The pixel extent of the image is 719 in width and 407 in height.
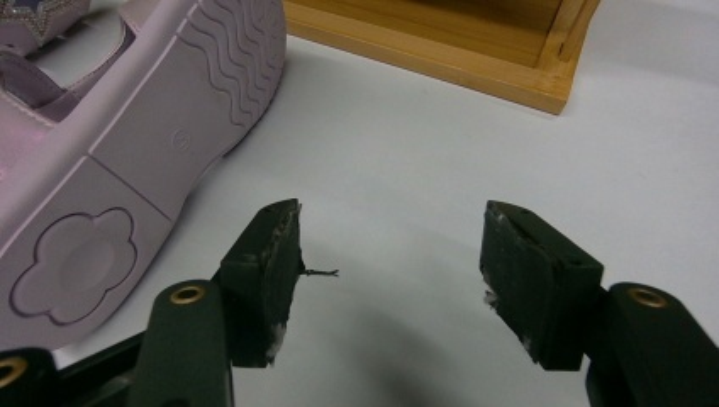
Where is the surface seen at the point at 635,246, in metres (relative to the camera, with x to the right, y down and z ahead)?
(0.108, 0.017, 0.144)

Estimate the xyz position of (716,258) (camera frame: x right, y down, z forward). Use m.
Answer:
(0.137, 0.021, 0.141)

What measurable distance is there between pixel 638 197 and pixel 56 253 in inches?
8.35

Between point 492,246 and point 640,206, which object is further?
point 640,206

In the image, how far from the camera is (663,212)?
153mm

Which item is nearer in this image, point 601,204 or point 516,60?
point 601,204

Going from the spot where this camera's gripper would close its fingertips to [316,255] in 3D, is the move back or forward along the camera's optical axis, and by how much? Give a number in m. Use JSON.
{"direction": "forward", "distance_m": 0.029}

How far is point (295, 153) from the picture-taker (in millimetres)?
172

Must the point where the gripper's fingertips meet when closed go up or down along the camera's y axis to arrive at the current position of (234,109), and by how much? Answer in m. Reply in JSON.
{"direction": "up", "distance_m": 0.046}

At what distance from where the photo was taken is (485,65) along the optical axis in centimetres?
19.7

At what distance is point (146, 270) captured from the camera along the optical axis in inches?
5.43

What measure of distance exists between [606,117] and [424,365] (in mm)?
157

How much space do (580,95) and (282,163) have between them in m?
0.161

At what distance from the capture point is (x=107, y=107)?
0.108 meters

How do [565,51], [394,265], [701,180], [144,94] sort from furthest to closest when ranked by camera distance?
[565,51], [701,180], [394,265], [144,94]

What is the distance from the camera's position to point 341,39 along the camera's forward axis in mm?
217

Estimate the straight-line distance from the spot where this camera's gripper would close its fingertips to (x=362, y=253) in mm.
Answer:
34

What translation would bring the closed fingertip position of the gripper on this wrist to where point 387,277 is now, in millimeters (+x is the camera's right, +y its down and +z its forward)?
(2, 21, 24)

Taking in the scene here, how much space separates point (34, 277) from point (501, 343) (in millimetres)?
139

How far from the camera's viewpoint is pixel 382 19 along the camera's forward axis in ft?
0.760

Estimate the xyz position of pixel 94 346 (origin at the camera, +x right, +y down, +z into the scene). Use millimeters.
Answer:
(-89, 48, 123)

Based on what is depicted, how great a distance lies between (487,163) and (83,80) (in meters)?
0.169

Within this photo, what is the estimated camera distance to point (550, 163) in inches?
6.63

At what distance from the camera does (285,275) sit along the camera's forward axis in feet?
0.278

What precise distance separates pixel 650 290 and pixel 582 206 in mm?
100

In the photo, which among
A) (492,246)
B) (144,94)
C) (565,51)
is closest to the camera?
(492,246)

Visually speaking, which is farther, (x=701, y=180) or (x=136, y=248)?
(x=701, y=180)
